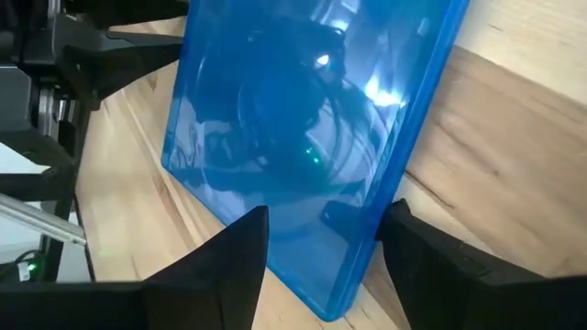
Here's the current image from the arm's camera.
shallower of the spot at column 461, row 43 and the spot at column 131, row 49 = spot at column 461, row 43
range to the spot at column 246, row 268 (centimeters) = 7.3
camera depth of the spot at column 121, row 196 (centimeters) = 32.9
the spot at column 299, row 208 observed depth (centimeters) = 13.0
